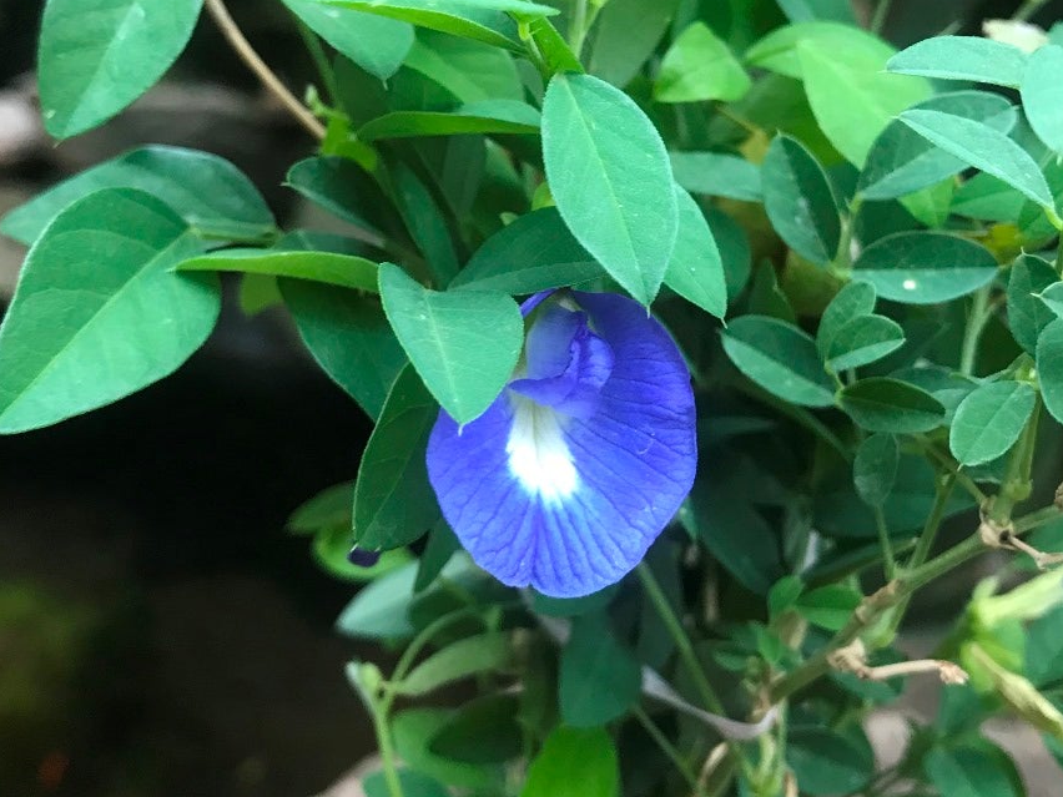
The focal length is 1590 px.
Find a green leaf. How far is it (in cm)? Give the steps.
Location: (169, 183)
Edges: (3, 220), (257, 191)
Apparent size = sqrt((257 - 3)**2 + (220 - 191)**2) = 256 px
Real size ~ 4.2 cm
Depth = focal length * real size / apparent size = 1590 * 4.2 / 256 = 26.1 cm
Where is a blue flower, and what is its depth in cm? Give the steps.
Location: (572, 449)
Edges: (505, 581), (641, 306)
Apparent size = sqrt((641 - 505)**2 + (581 - 306)**2) = 307 px
Real size ~ 4.5 cm
Depth = focal length * real size / apparent size = 1590 * 4.5 / 307 = 23.3 cm
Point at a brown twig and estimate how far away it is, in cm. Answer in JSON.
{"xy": [258, 65], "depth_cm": 31.6}
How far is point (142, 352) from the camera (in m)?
0.226
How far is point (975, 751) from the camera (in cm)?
30.4
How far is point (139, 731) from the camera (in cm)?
57.4
